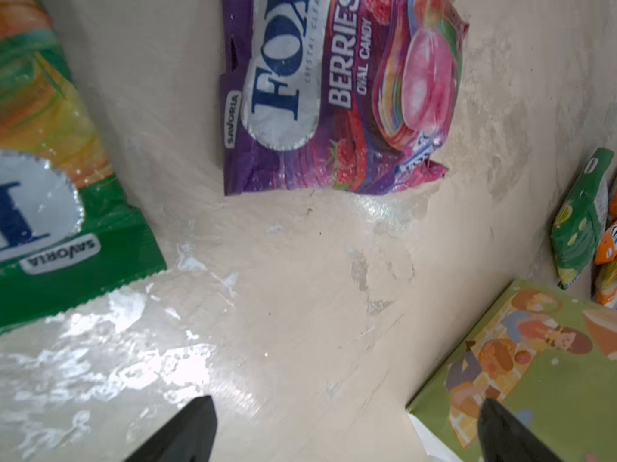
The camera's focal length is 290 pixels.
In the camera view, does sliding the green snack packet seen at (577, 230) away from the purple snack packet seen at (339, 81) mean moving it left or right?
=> Right
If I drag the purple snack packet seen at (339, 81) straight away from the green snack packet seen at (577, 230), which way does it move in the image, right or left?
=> Left
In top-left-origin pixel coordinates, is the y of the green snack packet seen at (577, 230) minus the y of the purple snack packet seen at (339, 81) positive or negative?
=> Positive
